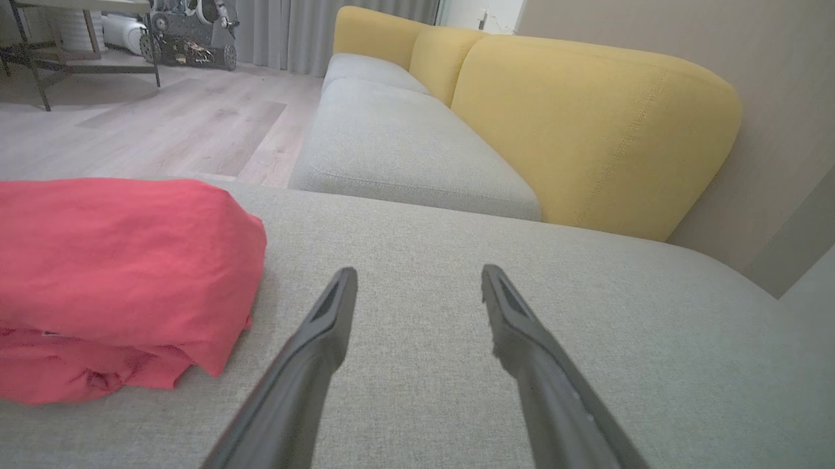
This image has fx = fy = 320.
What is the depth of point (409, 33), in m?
2.439
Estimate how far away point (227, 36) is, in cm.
260.4
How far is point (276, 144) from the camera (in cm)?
153.0
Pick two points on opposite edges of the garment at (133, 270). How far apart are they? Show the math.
Physical span ≈ 12.9 cm
Edge pixels: (133, 180), (133, 384)
Apparent span = 384 - 180 = 204 px
